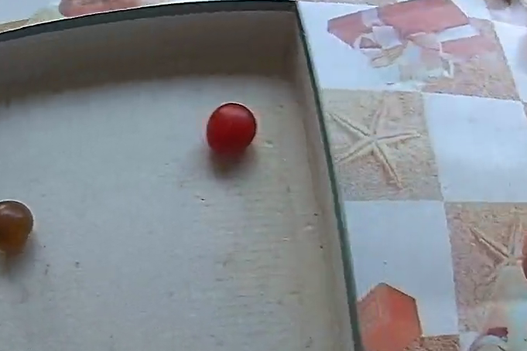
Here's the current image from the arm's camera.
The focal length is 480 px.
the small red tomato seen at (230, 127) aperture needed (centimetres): 2.2
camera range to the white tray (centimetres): 20.1
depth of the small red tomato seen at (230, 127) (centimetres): 20.6
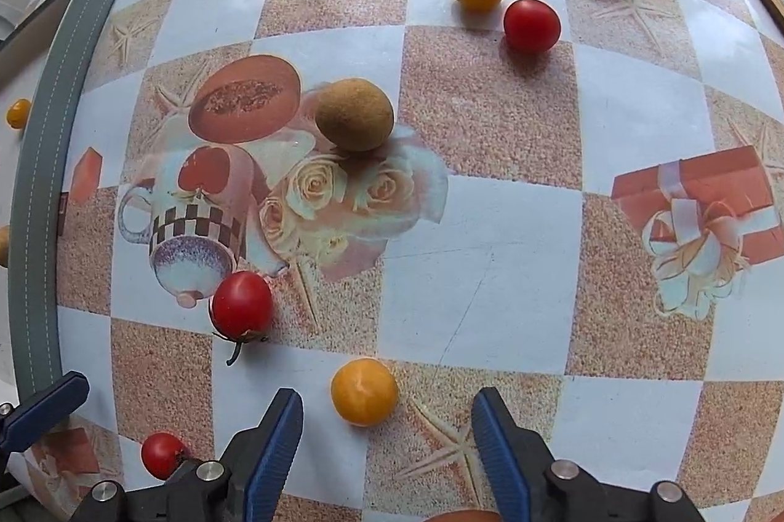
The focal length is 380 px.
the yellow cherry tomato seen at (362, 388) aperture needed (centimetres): 2.0
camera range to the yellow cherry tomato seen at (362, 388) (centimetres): 11.3
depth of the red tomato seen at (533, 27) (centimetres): 9.7
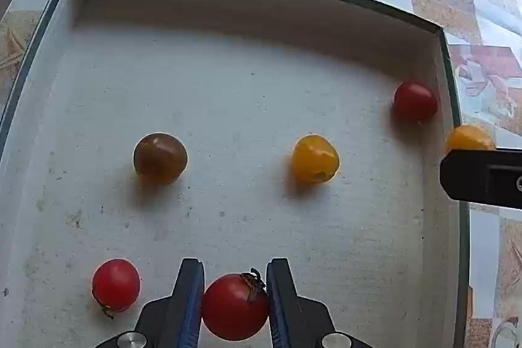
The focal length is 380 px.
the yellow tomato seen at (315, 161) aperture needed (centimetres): 2.1
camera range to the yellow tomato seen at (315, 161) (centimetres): 16.4
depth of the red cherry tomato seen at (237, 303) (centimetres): 11.4
